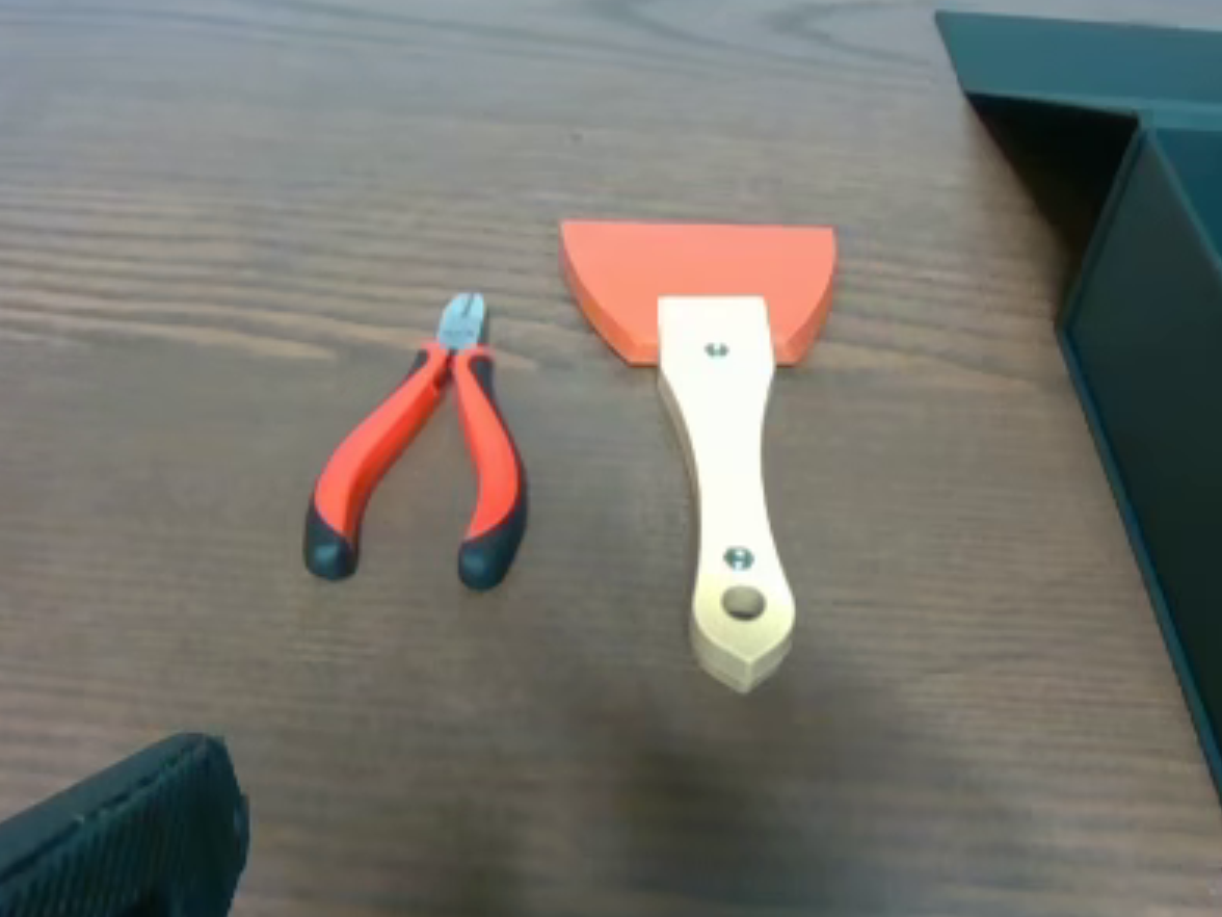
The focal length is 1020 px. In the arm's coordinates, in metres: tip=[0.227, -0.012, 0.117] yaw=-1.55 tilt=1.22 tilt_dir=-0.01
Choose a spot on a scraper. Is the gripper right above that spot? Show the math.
Scraper: at (727, 469)
Going straight down, the gripper lands: below the picture
Error right in the picture ≈ 0.006 m
Error up in the picture ≈ 0.138 m
Picture right, in the arm's axes = (cos(yaw), sin(yaw)) = (cos(-1.55), sin(-1.55)) = (0.021, -1.000)
Picture up, in the arm's axes = (-sin(yaw), cos(yaw)) = (1.000, 0.021)
Move = error right × picture right + error up × picture up = 0.006 × (0.021, -1.000) + 0.138 × (1.000, 0.021) = (0.138, -0.003) m
Goal = tip + move = (0.227, -0.012) + (0.138, -0.003) = (0.365, -0.015) m
Distance to move = √(0.138² + (-0.003)²) = 0.138 m
Lined up (within 0.02 m)? 0.138 ≥ 0.02, so no
